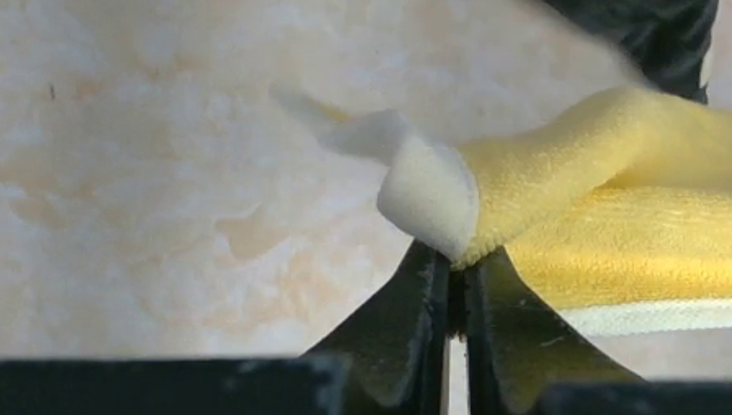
Please verify whether the lens is less than 10 centimeters from the point at <518, 334>. Answer: Yes.
How far would I have to move to get from the point at <151, 216> to the point at <164, 58> in a straight line? Use a full sentence. Answer: A straight line from the point at <151, 216> to the point at <164, 58> would be 9.4 centimeters long.
Is the point at <522, 26> out past 30 centimeters from the camera? Answer: Yes.
What distance separates the point at <486, 36> from the point at <522, 26>? Use a full sentence. Answer: The real-world distance between the point at <486, 36> and the point at <522, 26> is approximately 3.2 centimeters.
Work out how far the point at <151, 216> is from the camera's viewpoint. Use a full sentence. Answer: From the lens, the point at <151, 216> is about 42.4 centimeters away.
